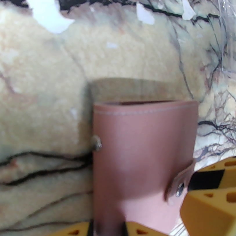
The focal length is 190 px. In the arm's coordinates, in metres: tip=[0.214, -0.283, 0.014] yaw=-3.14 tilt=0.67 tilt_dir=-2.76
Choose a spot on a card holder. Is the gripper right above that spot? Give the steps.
Card holder: at (143, 153)
Going straight down, the gripper lands at: (97, 222)
Gap right in the picture ≈ 0.015 m
Gap up in the picture ≈ 0.039 m
Picture right, in the arm's axes = (cos(yaw), sin(yaw)) = (cos(-3.14), sin(-3.14)) = (-1.000, -0.002)
Picture up, in the arm's axes = (-sin(yaw), cos(yaw)) = (0.002, -1.000)
Move = gap right × picture right + gap up × picture up = 0.015 × (-1.000, -0.002) + 0.039 × (0.002, -1.000) = (-0.015, -0.039) m
New position = tip + move = (0.214, -0.283) + (-0.015, -0.039) = (0.199, -0.322) m
Length of the move = √((-0.015)² + (-0.039)²) = 0.042 m
Lined up (within 0.02 m)? 0.042 ≥ 0.02, so no
